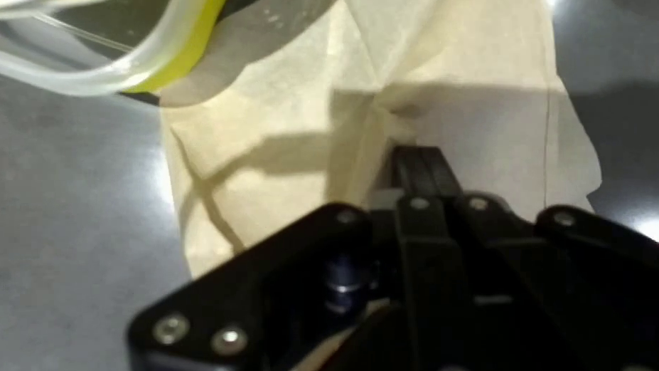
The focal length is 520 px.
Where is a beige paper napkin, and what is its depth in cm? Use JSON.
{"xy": [392, 53], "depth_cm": 20.9}
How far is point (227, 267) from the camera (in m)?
0.10
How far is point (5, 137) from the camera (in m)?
0.21
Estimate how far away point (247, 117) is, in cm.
21.1
